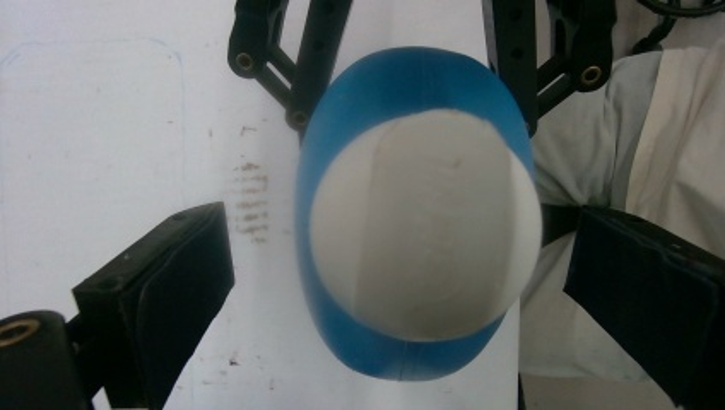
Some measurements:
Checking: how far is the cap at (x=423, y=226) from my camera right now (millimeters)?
57
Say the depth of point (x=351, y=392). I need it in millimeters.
334
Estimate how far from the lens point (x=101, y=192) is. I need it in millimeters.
343
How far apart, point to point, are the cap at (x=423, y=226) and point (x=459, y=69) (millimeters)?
34
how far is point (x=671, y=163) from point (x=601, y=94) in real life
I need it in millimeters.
103
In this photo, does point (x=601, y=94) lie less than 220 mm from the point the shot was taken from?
No.
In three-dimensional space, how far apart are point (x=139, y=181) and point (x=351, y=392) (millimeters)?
273
